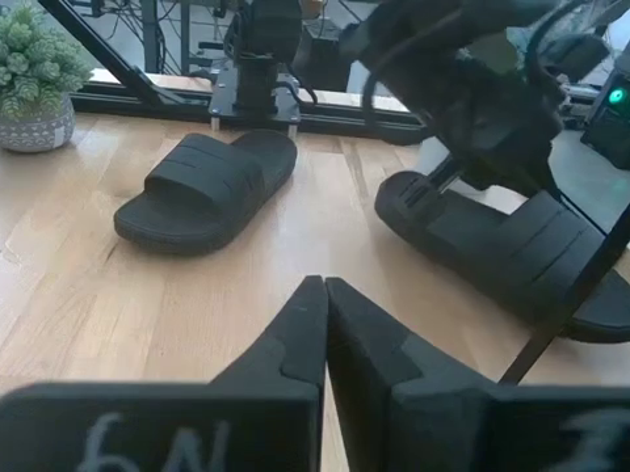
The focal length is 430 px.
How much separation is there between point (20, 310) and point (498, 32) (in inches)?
14.81

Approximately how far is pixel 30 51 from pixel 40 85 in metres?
0.032

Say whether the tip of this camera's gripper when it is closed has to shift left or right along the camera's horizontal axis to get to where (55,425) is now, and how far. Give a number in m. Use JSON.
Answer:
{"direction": "left", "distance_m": 0.024}

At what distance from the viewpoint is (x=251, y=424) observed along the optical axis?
0.035 metres

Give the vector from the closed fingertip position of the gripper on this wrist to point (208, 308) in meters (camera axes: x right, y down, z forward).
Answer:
(-0.084, 0.037, 0.210)

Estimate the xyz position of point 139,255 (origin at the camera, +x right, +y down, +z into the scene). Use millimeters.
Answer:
(-150, 16, 353)

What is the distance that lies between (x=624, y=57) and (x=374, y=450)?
13.411ft

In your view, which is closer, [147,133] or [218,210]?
[218,210]

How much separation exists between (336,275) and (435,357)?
1.004ft

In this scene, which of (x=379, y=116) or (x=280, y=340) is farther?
(x=379, y=116)

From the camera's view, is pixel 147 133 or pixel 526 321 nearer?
pixel 526 321

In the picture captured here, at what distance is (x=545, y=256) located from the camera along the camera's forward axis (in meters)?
0.348

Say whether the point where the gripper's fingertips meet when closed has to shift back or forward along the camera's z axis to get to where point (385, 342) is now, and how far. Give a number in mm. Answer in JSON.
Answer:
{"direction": "back", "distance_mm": 37}

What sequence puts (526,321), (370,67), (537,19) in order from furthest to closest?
1. (526,321)
2. (370,67)
3. (537,19)

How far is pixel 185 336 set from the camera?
29.6 cm

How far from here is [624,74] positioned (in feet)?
10.120

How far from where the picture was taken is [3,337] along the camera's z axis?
0.879 ft

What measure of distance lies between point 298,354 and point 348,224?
1.232 feet

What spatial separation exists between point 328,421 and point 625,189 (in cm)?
318.3

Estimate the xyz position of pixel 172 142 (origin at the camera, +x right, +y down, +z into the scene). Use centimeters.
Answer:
(-18.0, -11.8, 52.5)

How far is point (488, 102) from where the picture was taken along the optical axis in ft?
1.016

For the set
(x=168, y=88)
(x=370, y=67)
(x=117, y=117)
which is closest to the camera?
(x=370, y=67)

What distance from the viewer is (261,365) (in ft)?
0.208

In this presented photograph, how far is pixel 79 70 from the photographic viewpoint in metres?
0.429

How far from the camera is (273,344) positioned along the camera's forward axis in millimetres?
71

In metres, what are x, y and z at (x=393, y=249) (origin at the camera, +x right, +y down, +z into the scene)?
(0.074, 0.013, 0.419)

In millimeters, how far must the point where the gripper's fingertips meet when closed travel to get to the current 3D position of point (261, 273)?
256
